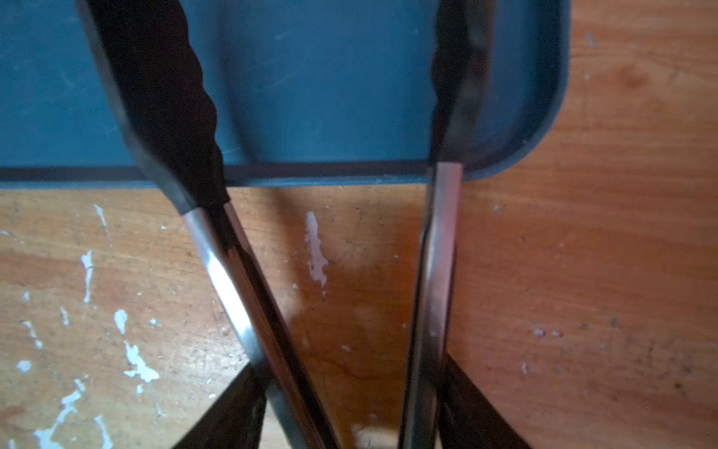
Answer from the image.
How far away from the viewer does the blue tray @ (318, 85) sit, in inches?
3.9 inches

sideways move needed to align with the blue tray, in inches?
0.6 inches to the left

